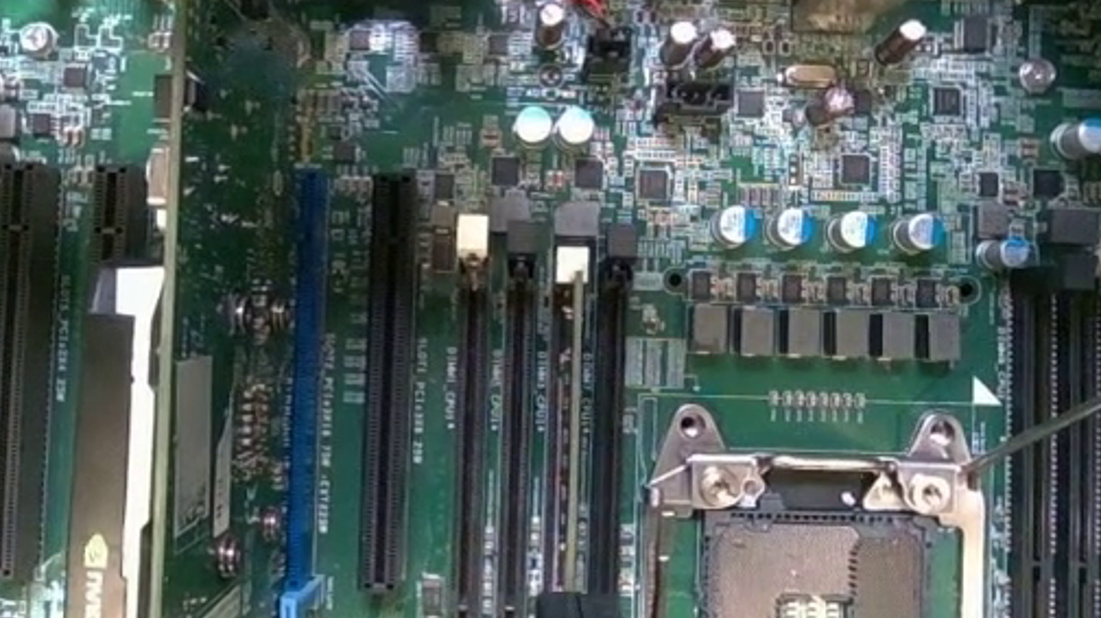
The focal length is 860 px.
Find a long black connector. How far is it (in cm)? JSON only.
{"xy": [392, 302], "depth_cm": 19.1}
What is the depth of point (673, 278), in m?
0.192
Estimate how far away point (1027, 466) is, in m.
0.187
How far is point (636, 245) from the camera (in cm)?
19.3
